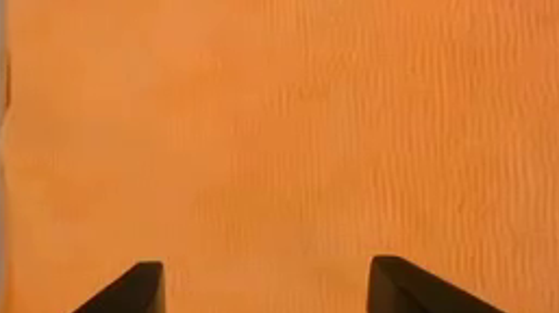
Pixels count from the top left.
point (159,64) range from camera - 8.8 in
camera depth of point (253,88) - 8.4 in
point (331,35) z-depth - 8.1 in
